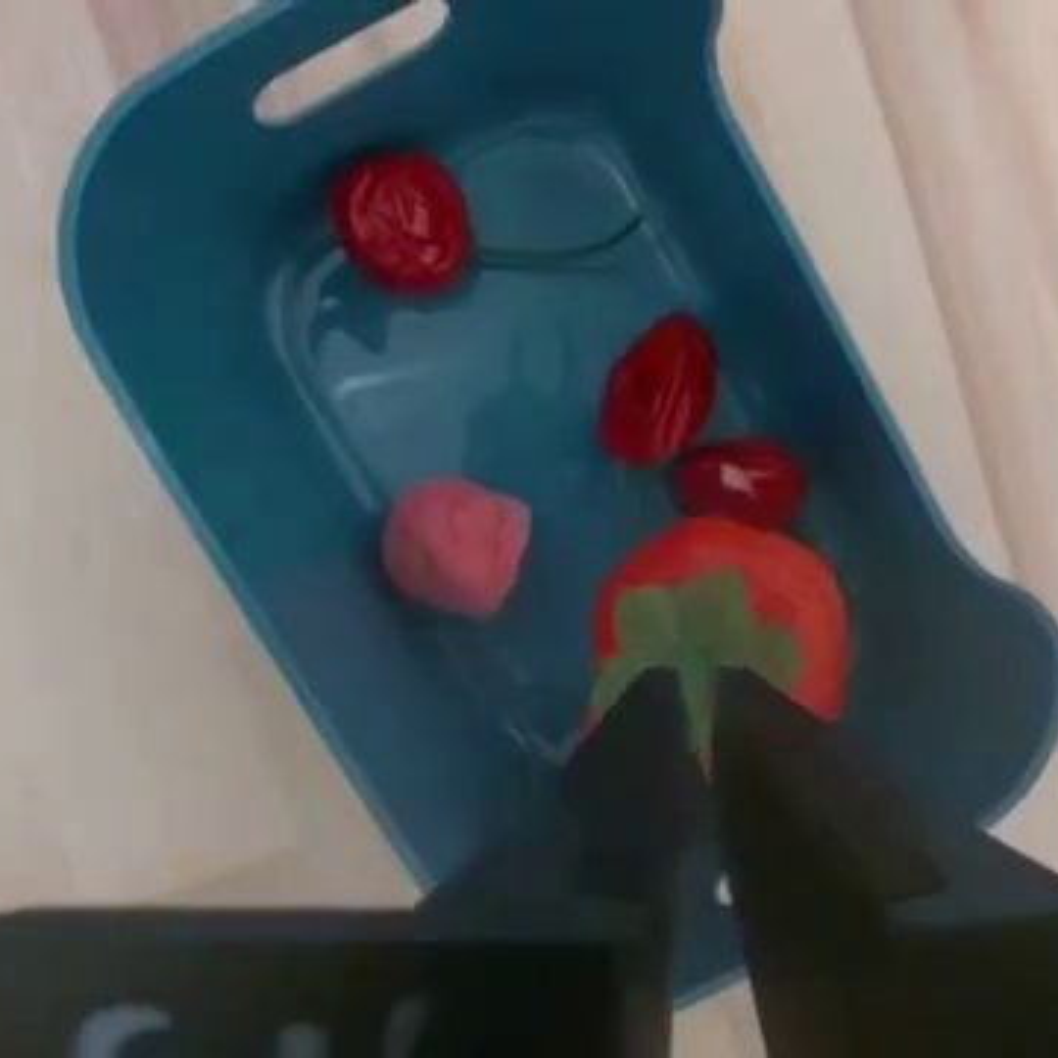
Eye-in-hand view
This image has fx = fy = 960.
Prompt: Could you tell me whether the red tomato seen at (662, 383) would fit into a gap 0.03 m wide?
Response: yes

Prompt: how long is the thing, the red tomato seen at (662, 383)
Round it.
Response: 0.03 m

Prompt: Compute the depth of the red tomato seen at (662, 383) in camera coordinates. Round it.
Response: 0.18 m

